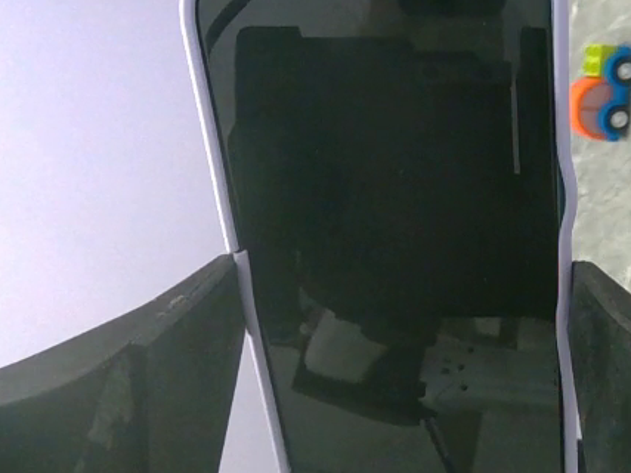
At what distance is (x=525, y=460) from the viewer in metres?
0.155

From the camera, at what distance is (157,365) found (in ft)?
0.333

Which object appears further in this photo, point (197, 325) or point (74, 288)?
point (74, 288)

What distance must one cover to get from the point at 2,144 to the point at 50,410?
0.878 metres

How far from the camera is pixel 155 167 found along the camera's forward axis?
87.1 cm

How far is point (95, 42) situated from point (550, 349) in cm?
85.9

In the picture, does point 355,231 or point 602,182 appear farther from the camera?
point 602,182

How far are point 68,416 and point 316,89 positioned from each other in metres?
0.073

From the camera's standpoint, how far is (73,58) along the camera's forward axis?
2.882 ft

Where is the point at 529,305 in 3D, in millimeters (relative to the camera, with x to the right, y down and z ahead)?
(47, 15, 137)

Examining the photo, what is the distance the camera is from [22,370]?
0.090 metres

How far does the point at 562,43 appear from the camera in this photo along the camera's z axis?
11.6 cm

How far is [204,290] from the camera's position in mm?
123

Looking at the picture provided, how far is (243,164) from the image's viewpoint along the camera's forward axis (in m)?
0.135

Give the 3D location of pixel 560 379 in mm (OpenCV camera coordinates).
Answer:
(57, 33, 145)

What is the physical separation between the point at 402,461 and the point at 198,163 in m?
0.747

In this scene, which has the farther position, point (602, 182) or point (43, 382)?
point (602, 182)

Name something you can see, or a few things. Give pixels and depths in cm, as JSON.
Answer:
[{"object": "phone", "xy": [398, 232], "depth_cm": 13.5}, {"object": "lavender case", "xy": [226, 204], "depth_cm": 14.0}]
